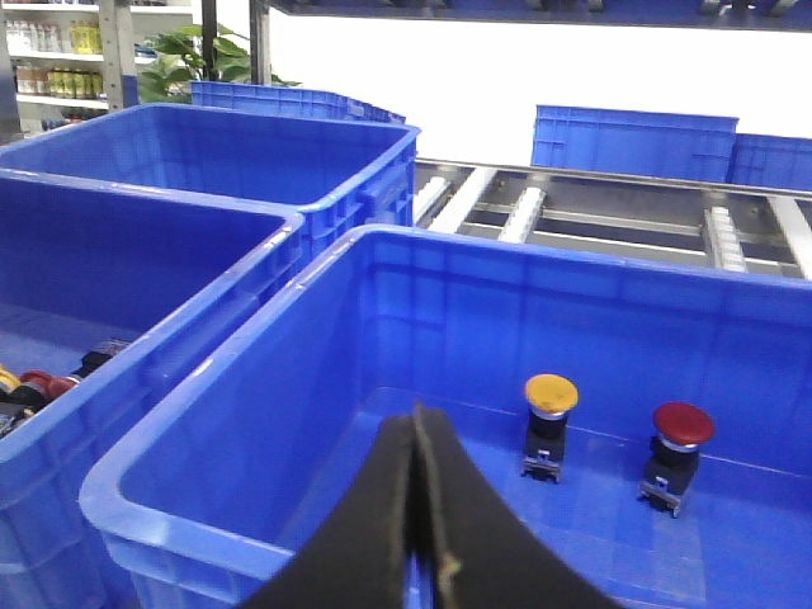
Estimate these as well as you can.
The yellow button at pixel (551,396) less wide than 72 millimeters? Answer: Yes.
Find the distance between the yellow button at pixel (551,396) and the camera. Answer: 43 centimeters or so.
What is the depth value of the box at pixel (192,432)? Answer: I'd say 30 centimeters.
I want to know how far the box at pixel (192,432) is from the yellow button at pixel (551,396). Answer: Close to 24 centimeters.
